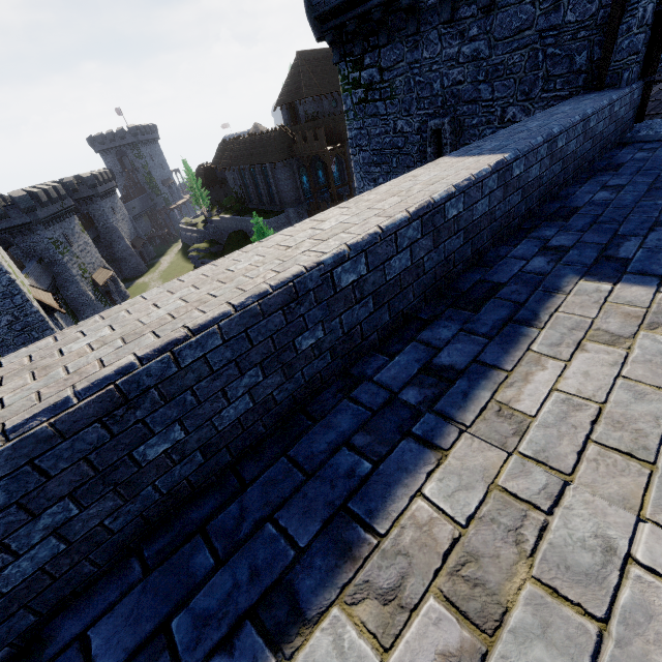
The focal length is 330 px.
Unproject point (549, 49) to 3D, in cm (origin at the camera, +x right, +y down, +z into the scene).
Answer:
(499, -643, 755)

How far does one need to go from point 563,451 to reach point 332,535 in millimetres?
1378

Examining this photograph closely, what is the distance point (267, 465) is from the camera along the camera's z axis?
2.22m

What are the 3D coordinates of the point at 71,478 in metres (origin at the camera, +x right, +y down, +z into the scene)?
(-1.23, 0.70, 1.57)

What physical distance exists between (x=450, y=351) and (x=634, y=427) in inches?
47.7

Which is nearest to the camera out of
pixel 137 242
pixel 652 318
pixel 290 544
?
pixel 290 544

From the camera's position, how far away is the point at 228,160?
50.0 metres

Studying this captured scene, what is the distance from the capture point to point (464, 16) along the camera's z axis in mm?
8320

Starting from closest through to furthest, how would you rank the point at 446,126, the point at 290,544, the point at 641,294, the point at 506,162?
the point at 290,544 → the point at 641,294 → the point at 506,162 → the point at 446,126

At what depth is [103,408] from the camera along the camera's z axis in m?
1.58

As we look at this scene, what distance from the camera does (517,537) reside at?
160cm

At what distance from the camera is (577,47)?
723 cm

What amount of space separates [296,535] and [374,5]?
1274cm

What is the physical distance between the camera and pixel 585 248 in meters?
3.71

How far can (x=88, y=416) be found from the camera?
1.54 meters

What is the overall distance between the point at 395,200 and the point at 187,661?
3426 millimetres

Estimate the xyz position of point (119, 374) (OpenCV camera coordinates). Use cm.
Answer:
(-103, 21, 161)

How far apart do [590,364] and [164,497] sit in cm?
295

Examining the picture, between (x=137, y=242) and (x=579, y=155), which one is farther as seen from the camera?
(x=137, y=242)

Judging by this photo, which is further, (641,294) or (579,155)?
(579,155)

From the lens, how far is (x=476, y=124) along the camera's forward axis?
937cm

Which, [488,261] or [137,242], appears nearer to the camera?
[488,261]

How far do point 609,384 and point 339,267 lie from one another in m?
1.97
